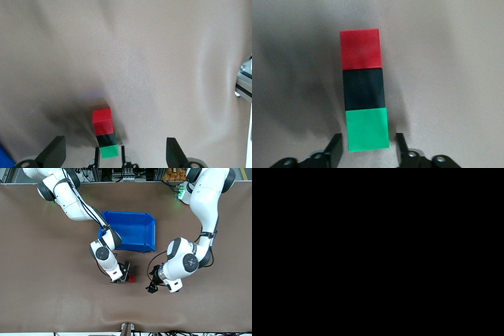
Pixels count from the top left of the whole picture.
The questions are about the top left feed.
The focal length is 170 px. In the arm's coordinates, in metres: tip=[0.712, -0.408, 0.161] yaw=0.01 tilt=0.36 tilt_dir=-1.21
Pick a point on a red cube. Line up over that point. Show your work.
Red cube: pixel (102, 121)
Spot straight below the gripper: (109, 80)
Error right in the picture: about -0.017 m
Error up in the picture: about -0.053 m
Picture right, in the arm's axes = (cos(yaw), sin(yaw)) = (cos(0.01), sin(0.01)) = (1.000, 0.010)
Picture up, in the arm's axes = (-sin(yaw), cos(yaw)) = (-0.010, 1.000)
Move = error right * picture right + error up * picture up = -0.017 * (1.000, 0.010) + (-0.053) * (-0.010, 1.000) = (-0.016, -0.053) m
Goal = tip + move = (0.712, -0.408) + (-0.016, -0.053) = (0.696, -0.461) m
Distance to move = sqrt((-0.016)^2 + (-0.053)^2) = 0.055 m
Lined up to begin with (within 0.02 m)? 0.055 >= 0.02, so no
